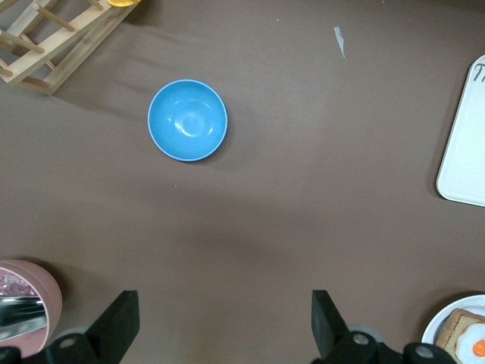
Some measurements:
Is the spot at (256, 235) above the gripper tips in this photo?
yes
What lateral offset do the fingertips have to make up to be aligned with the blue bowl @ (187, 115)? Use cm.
9.3 centimeters left
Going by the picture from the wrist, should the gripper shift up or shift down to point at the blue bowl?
up
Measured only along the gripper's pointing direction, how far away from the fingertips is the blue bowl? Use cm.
37.5 centimeters
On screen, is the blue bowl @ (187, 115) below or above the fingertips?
above
